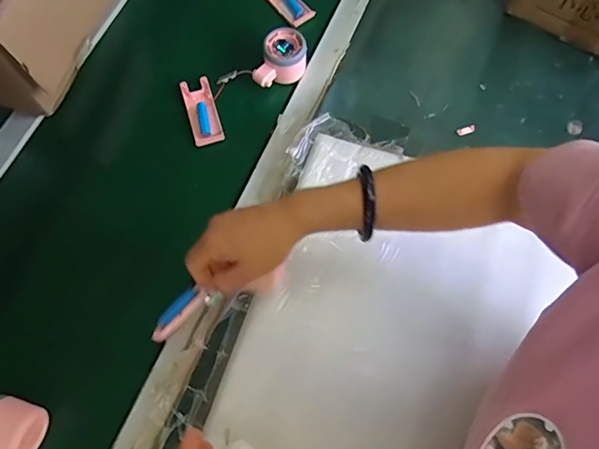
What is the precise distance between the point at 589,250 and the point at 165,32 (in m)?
0.660

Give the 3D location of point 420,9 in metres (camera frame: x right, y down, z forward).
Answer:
(0.183, -0.328, 0.714)

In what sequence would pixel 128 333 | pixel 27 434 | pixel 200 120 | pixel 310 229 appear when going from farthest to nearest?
1. pixel 128 333
2. pixel 200 120
3. pixel 27 434
4. pixel 310 229

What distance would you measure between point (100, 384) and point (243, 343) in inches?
10.72

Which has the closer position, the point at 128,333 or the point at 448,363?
the point at 448,363

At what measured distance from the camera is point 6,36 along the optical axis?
51.5 cm

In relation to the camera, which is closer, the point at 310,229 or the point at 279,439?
the point at 310,229

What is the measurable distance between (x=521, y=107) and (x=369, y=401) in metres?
0.456

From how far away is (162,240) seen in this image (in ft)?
2.424

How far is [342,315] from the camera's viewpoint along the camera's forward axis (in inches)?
21.62

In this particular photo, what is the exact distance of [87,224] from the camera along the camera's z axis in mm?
727

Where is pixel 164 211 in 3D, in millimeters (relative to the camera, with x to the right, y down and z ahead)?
(-213, -21, 739)

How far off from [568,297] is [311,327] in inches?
12.36

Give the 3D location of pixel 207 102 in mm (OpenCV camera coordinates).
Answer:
(-129, -171, 657)

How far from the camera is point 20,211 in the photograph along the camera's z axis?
2.298 ft

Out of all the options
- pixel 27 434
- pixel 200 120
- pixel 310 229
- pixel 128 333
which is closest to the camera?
pixel 310 229

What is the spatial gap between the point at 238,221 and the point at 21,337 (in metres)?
0.451

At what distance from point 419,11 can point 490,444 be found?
2.046 ft

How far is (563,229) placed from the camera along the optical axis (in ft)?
1.006

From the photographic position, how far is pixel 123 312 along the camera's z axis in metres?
0.719

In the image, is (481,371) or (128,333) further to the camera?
(128,333)

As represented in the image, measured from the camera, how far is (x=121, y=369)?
0.692 meters

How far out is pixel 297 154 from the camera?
1.990 feet
